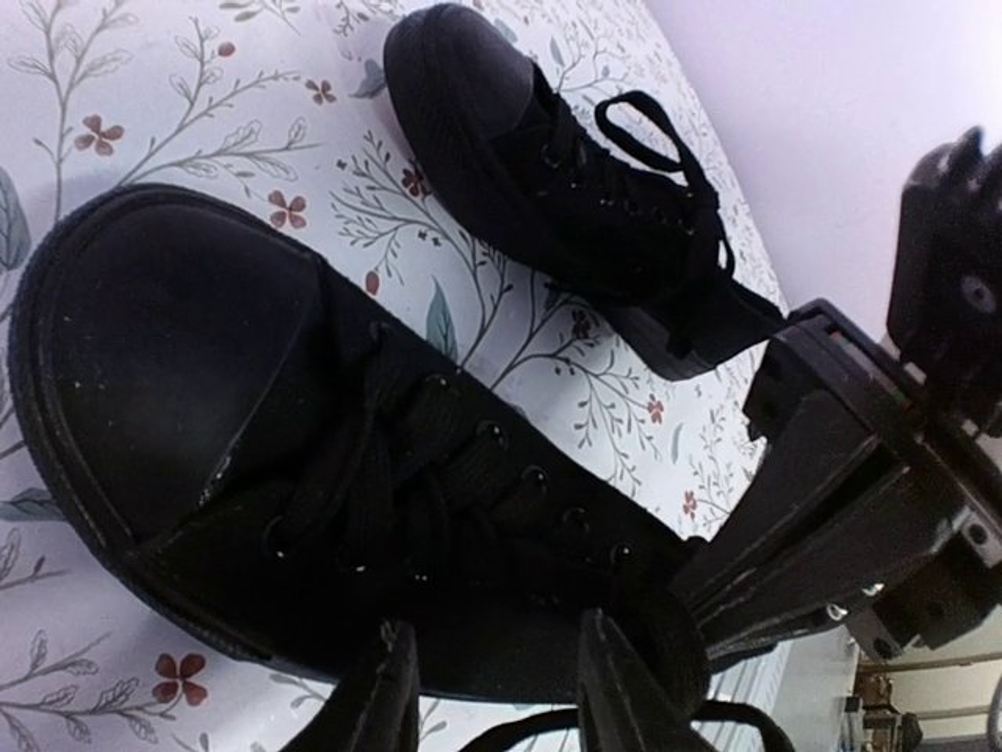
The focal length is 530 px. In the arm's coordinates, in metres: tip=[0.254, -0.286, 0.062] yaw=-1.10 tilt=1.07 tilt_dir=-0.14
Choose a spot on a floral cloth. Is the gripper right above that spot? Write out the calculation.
Floral cloth: pixel (252, 102)
Spot straight below the gripper: (428, 628)
Offset right in the picture ≈ -0.055 m
Offset up in the picture ≈ 0.148 m
Picture right, in the arm's axes = (cos(yaw), sin(yaw)) = (cos(-1.10), sin(-1.10)) = (0.454, -0.891)
Picture up, in the arm's axes = (-sin(yaw), cos(yaw)) = (0.891, 0.454)
Move = offset right · picture right + offset up · picture up = -0.055 · (0.454, -0.891) + 0.148 · (0.891, 0.454) = (0.107, 0.116) m
Target = tip + move = (0.254, -0.286) + (0.107, 0.116) = (0.361, -0.170) m
Distance to move = √(0.107² + 0.116²) = 0.158 m
Lined up (within 0.02 m)? 0.158 ≥ 0.02, so no
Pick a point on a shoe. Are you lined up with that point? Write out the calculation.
Shoe: pixel (631, 238)
Spot straight below the gripper: (428, 628)
Offset right in the picture ≈ 0.094 m
Offset up in the picture ≈ 0.142 m
Picture right, in the arm's axes = (cos(yaw), sin(yaw)) = (cos(-1.10), sin(-1.10)) = (0.454, -0.891)
Picture up, in the arm's axes = (-sin(yaw), cos(yaw)) = (0.891, 0.454)
Move = offset right · picture right + offset up · picture up = 0.094 · (0.454, -0.891) + 0.142 · (0.891, 0.454) = (0.169, -0.019) m
Target = tip + move = (0.254, -0.286) + (0.169, -0.019) = (0.423, -0.305) m
Distance to move = √(0.169² + (-0.019)²) = 0.170 m
Lined up (within 0.02 m)? 0.170 ≥ 0.02, so no
